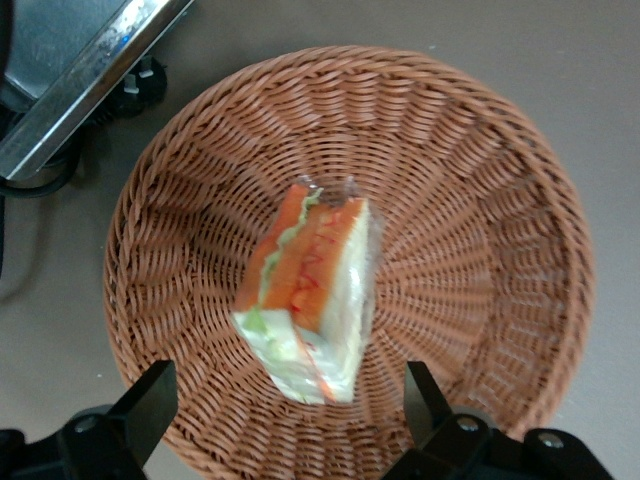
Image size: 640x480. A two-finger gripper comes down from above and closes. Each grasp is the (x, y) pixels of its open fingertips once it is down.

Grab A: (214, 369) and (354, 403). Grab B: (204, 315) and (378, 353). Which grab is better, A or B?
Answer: B

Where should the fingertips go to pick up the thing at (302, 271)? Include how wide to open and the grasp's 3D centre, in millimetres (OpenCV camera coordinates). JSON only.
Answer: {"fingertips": [[218, 319], [365, 332]], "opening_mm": 70, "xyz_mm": [-14, 38, 184]}

